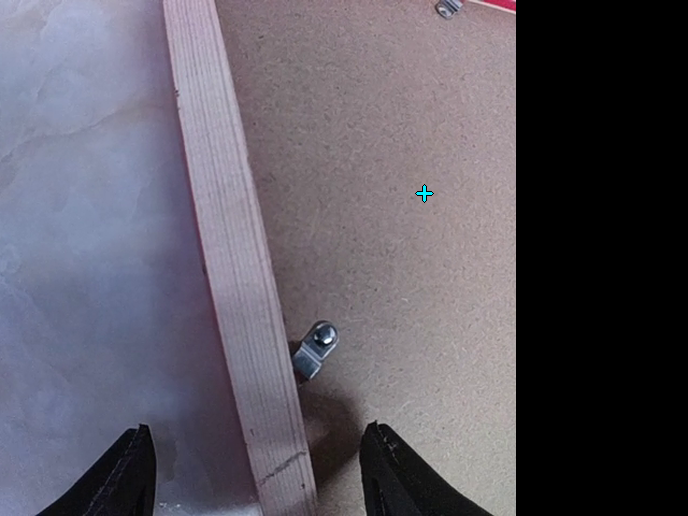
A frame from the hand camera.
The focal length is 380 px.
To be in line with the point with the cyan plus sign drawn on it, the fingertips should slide 0.052 m to the right.
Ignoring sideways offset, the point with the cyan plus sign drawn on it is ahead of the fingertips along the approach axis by 0.044 m.
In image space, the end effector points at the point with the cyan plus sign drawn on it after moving up.
